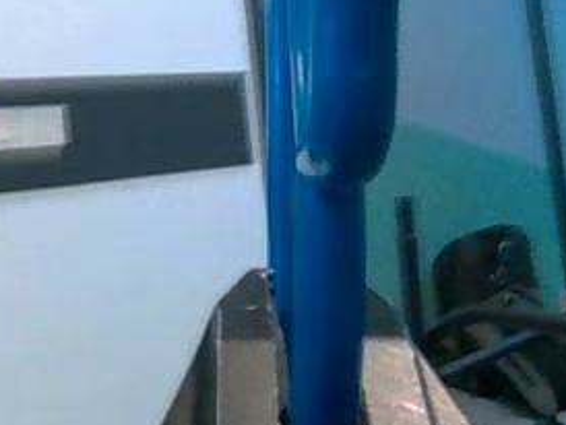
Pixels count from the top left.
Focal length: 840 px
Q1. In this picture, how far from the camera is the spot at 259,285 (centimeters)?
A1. around 8.5 centimeters

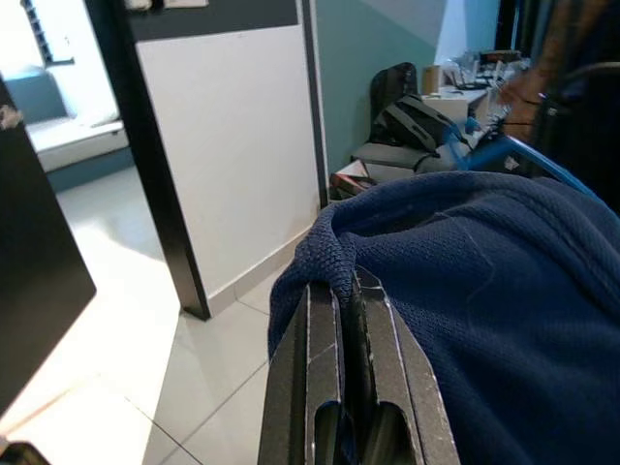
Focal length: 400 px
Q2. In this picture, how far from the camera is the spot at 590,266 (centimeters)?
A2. around 10.5 centimeters

